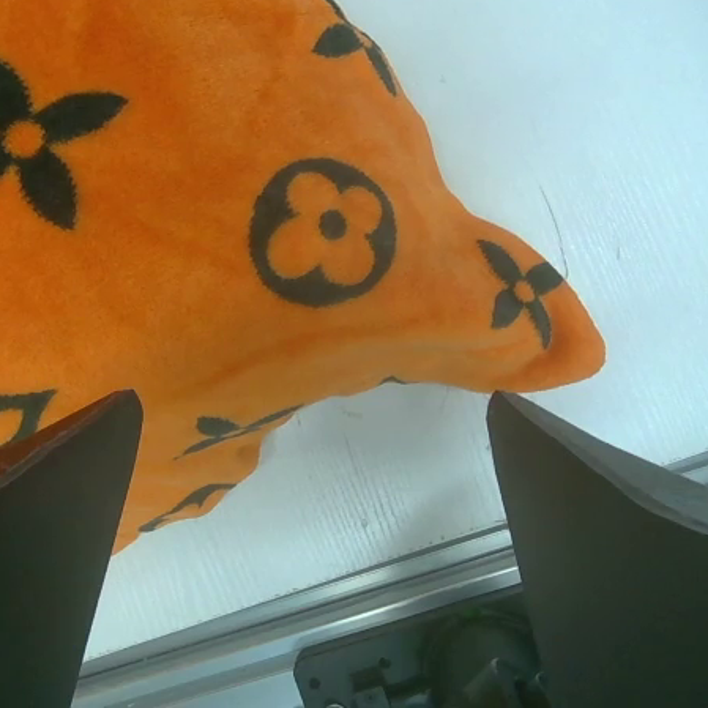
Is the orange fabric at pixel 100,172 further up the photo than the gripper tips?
yes

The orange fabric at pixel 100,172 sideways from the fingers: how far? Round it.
7 centimeters to the left

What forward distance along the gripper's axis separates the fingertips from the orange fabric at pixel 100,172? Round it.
8 centimeters

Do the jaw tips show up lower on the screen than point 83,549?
no

